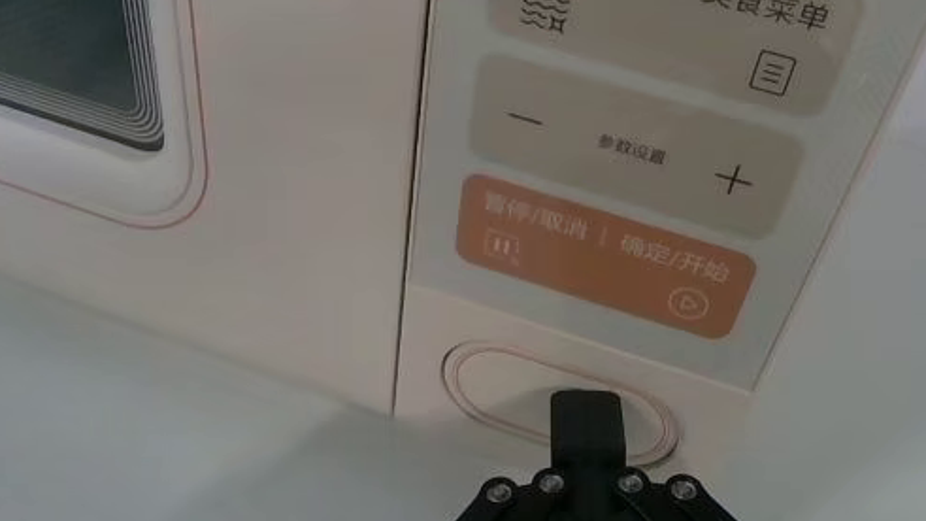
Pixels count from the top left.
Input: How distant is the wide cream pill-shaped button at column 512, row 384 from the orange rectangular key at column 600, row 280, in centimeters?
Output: 4.1
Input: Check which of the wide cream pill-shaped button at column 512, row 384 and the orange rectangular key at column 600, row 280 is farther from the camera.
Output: wide cream pill-shaped button
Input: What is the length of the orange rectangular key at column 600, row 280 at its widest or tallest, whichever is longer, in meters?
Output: 0.059
